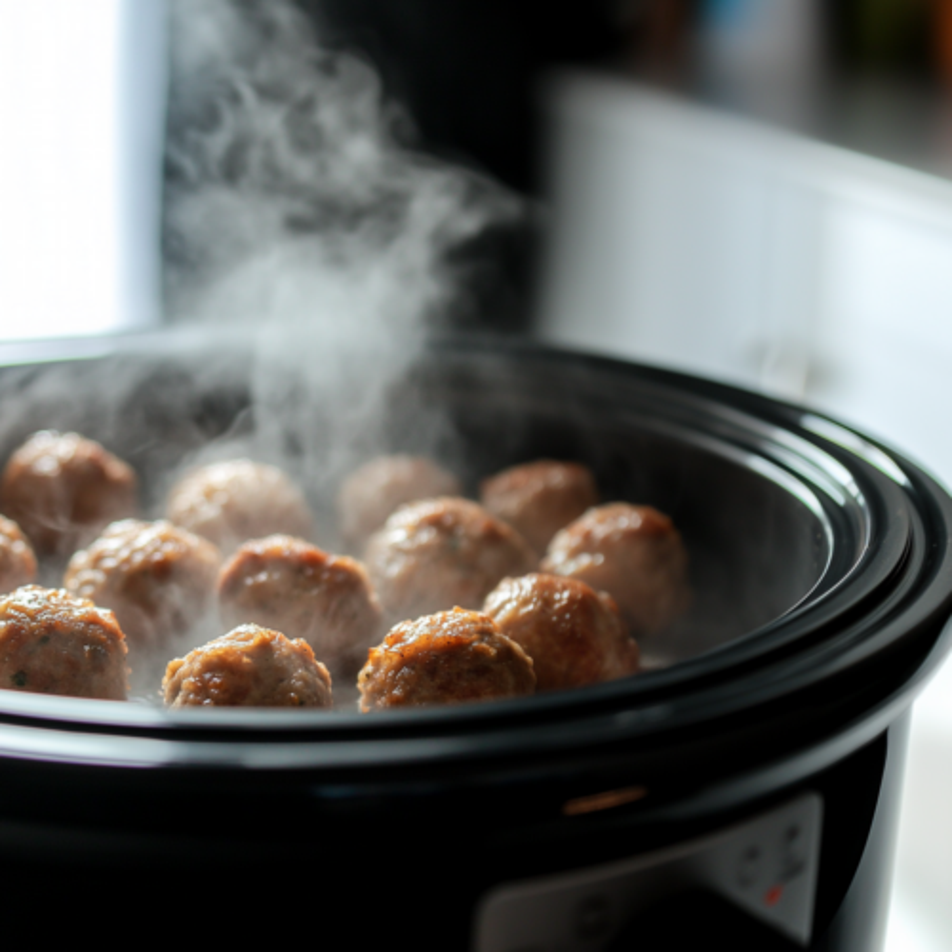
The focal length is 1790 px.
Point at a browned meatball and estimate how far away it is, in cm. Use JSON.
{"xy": [444, 663], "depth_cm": 41.4}
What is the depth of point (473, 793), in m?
0.342
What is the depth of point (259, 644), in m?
0.415
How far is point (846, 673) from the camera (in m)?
0.371
